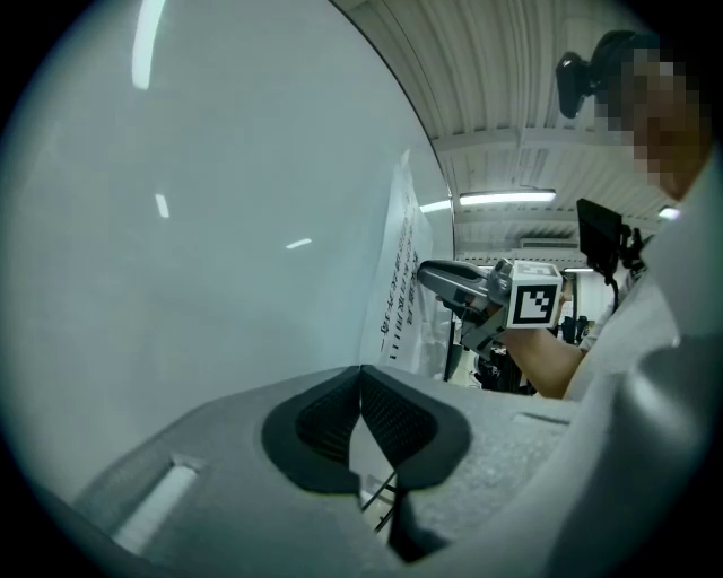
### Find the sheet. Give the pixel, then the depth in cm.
(404, 283), 21.2 cm

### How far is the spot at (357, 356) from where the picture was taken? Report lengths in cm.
13.8

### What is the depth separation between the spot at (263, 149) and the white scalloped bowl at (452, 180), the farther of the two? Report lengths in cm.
not in frame

